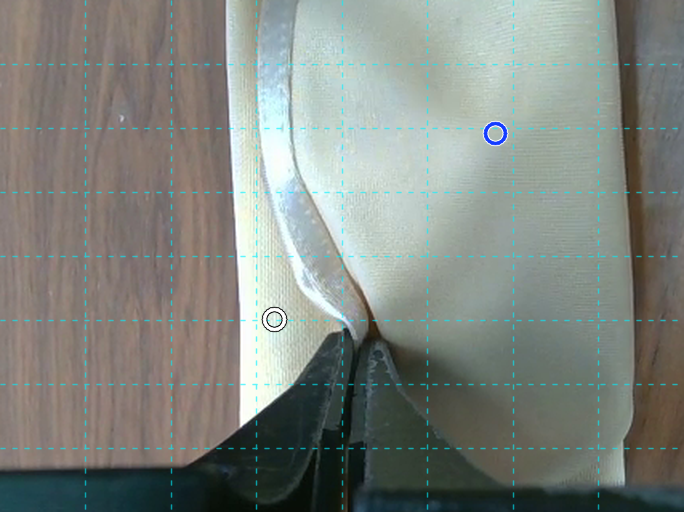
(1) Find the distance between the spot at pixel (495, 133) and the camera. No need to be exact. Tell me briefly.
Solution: I'd estimate 0.13 m.
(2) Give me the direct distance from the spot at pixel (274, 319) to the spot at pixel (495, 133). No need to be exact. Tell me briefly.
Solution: 0.07 m or so.
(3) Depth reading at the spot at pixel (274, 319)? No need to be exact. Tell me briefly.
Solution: 0.16 m, roughly.
